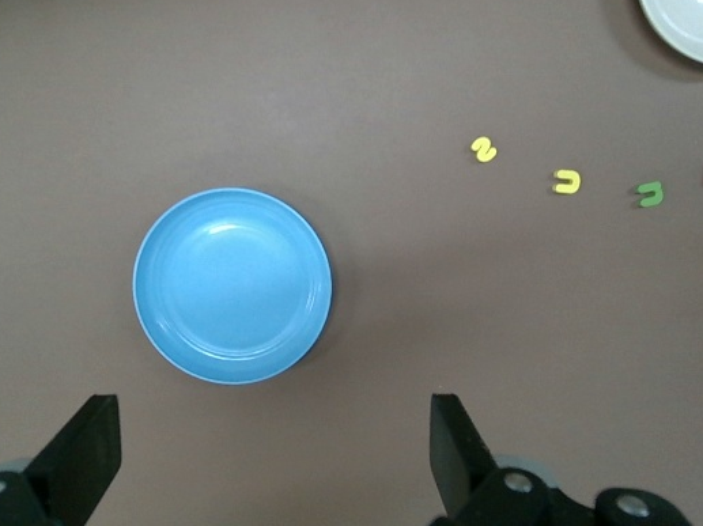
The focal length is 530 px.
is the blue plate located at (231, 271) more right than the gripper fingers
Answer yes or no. No.
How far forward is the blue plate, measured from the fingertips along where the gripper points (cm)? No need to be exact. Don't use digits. Thirty-seven centimetres.
